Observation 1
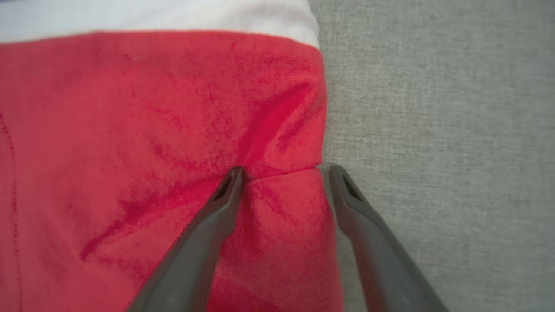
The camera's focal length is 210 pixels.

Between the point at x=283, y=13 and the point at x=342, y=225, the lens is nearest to the point at x=342, y=225.
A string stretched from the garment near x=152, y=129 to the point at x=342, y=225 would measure 0.11 m.
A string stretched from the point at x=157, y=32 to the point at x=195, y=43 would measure 0.03 m.
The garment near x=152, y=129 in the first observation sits 0.12 m from the camera.
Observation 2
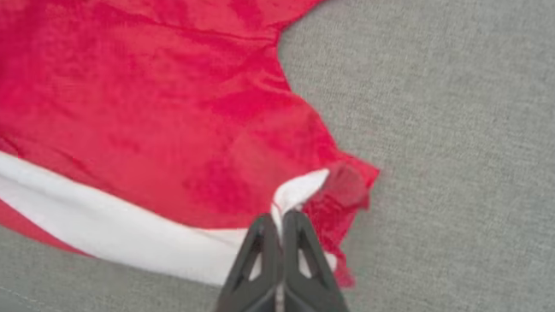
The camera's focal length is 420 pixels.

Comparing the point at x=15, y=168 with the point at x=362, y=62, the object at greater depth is the point at x=362, y=62.
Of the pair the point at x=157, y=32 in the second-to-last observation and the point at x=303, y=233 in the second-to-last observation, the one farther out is the point at x=157, y=32 in the second-to-last observation.
